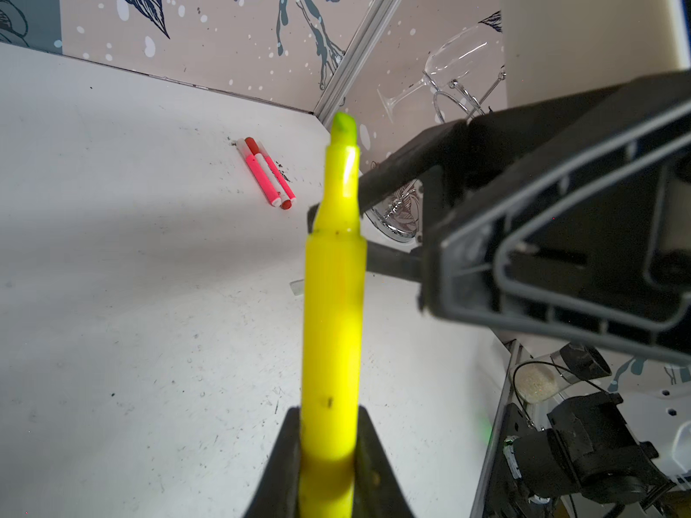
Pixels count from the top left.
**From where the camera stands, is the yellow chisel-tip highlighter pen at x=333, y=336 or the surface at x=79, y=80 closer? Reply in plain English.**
the yellow chisel-tip highlighter pen at x=333, y=336

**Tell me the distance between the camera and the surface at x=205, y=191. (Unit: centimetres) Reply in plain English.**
Its depth is about 37.1 centimeters.

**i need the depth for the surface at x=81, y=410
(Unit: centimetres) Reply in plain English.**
Around 18.4 centimeters.

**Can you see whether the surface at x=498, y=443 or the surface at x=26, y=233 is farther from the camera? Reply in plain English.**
My answer is the surface at x=498, y=443.

